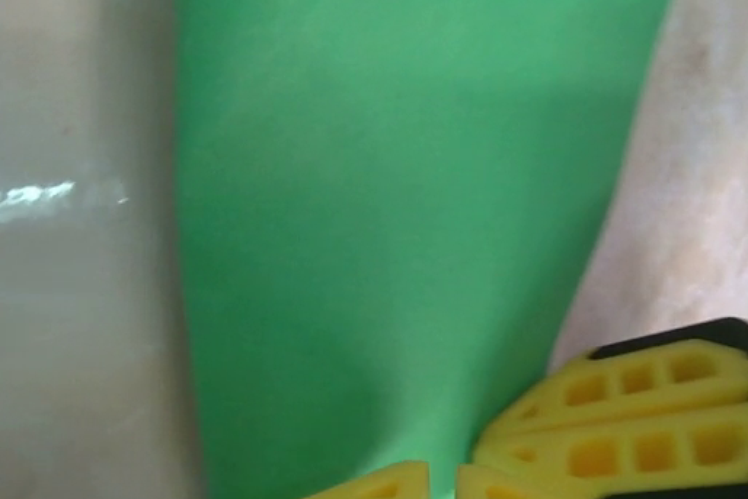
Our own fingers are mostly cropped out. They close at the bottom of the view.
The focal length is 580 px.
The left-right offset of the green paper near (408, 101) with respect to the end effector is 6 mm left.
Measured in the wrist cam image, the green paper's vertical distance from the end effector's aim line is 57 mm up.
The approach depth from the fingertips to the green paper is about 32 mm.
